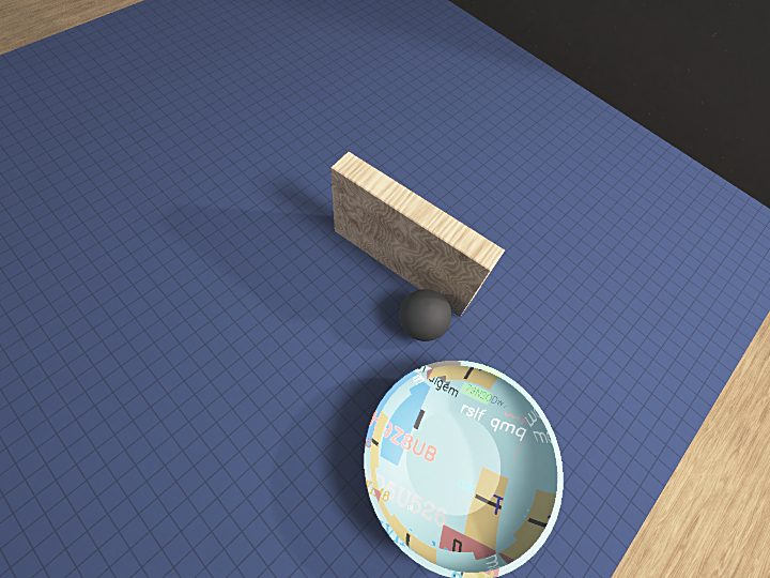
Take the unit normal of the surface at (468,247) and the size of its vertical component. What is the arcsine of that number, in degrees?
88
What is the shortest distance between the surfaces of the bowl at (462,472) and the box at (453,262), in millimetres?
47
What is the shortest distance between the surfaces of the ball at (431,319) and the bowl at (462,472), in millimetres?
23
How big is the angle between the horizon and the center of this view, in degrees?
64
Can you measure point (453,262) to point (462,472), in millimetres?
143
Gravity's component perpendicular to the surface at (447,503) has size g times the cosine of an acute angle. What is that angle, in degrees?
0
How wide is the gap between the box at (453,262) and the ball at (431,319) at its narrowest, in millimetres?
5
